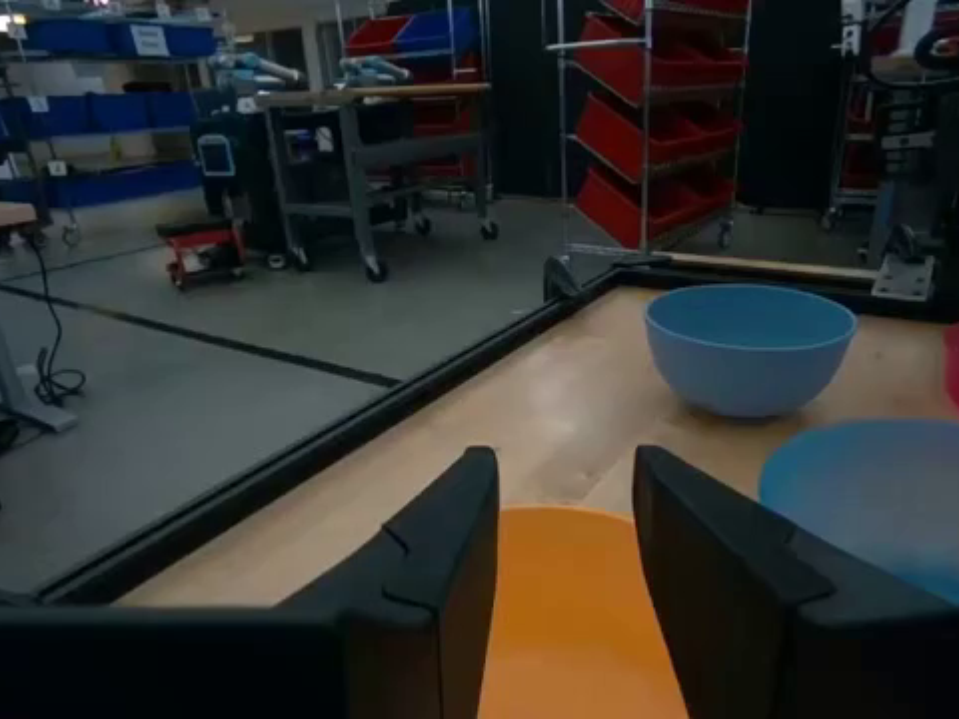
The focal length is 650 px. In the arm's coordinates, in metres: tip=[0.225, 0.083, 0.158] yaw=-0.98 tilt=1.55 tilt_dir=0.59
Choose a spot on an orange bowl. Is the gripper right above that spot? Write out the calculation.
Orange bowl: at (570, 620)
Where the gripper would land: below the image
Offset right in the image ≈ 0.011 m
Offset up in the image ≈ 0.133 m
Image right, in the arm's axes = (cos(yaw), sin(yaw)) = (cos(-0.98), sin(-0.98)) = (0.557, -0.830)
Image up, in the arm's axes = (-sin(yaw), cos(yaw)) = (0.830, 0.557)
Move = offset right × image right + offset up × image up = 0.011 × (0.557, -0.830) + 0.133 × (0.830, 0.557) = (0.117, 0.065) m
Target = tip + move = (0.225, 0.083) + (0.117, 0.065) = (0.342, 0.148) m
Length of the move = √(0.117² + 0.065²) = 0.134 m
Lined up (within 0.02 m)? 0.134 ≥ 0.02, so no
